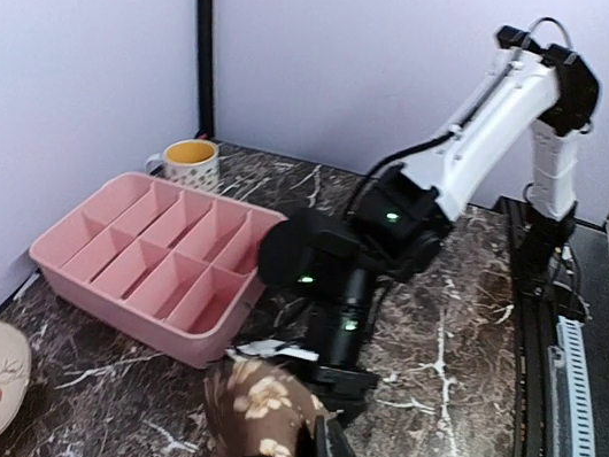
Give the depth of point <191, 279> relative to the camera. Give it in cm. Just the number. 51
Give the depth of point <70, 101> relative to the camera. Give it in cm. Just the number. 53
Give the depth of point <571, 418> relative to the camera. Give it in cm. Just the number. 39
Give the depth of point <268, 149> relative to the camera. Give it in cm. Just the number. 96
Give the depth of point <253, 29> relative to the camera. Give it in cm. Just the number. 79
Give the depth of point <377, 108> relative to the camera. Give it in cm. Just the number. 81
